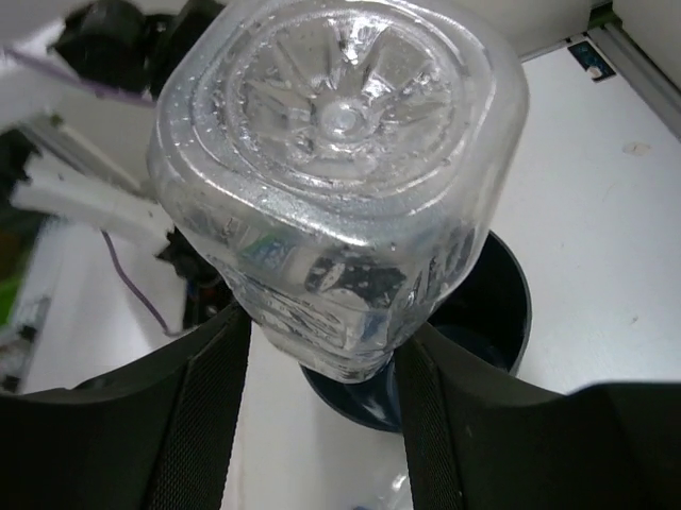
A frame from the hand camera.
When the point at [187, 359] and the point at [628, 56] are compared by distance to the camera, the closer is the point at [187, 359].
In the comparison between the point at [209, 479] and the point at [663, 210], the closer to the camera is the point at [209, 479].
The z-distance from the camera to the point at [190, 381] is 8.9 cm.
